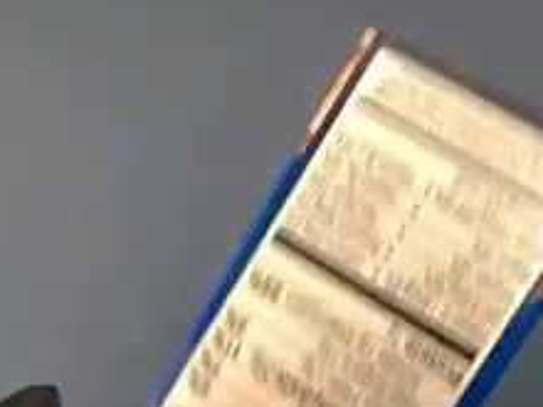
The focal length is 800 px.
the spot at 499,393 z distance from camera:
17.6 cm
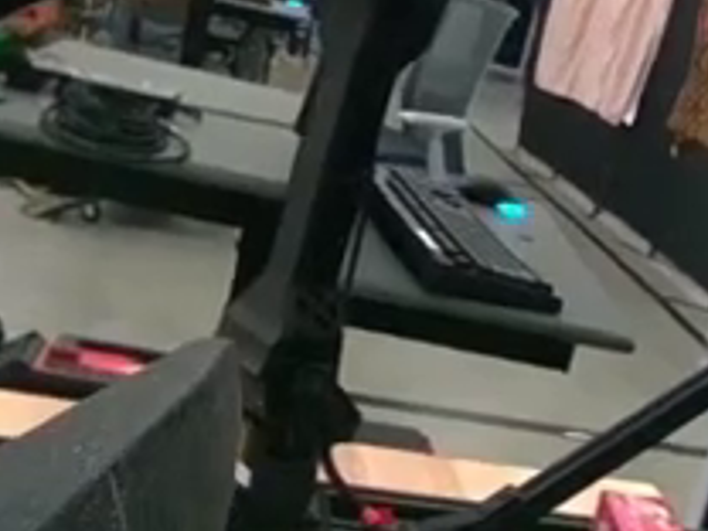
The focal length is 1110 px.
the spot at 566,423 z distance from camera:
320.7 cm
